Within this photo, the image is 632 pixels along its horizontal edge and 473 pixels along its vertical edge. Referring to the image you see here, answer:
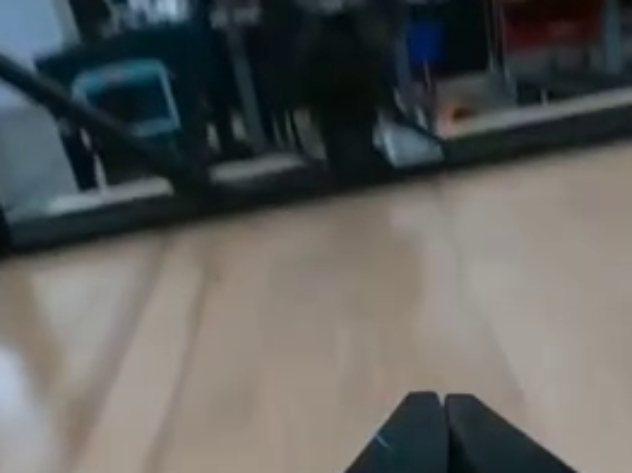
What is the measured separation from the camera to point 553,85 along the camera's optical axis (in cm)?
257.6

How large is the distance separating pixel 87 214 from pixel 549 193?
1.497 ft

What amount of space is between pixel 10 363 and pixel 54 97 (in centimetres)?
27.3

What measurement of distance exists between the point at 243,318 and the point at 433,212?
0.203m

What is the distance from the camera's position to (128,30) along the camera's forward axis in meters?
2.757

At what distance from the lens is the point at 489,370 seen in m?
0.414

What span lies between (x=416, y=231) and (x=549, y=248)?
0.387 ft

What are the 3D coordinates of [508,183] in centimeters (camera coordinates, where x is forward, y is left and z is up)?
(68.9, -17.2, 4.6)

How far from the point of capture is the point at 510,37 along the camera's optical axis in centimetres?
459.8

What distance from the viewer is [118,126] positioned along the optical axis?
0.739 m

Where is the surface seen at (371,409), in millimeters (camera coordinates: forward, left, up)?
(406, -30, -91)

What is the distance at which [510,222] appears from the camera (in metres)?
0.604

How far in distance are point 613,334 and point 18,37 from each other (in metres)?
5.626

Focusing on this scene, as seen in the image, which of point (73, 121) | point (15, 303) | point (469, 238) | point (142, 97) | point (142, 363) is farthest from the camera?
point (142, 97)

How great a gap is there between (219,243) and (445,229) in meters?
0.203

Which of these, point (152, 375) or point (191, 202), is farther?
point (191, 202)

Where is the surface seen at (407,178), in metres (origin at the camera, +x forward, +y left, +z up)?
(0.752, -0.089, 0.054)

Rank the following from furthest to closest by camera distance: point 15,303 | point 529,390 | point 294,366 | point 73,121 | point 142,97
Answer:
point 142,97
point 73,121
point 15,303
point 294,366
point 529,390

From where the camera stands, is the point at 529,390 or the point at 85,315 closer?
the point at 529,390

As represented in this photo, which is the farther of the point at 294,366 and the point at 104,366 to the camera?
the point at 104,366

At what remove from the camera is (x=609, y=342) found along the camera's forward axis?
1.365ft

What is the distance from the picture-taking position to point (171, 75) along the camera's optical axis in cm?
275.5

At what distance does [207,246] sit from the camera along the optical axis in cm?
69.4
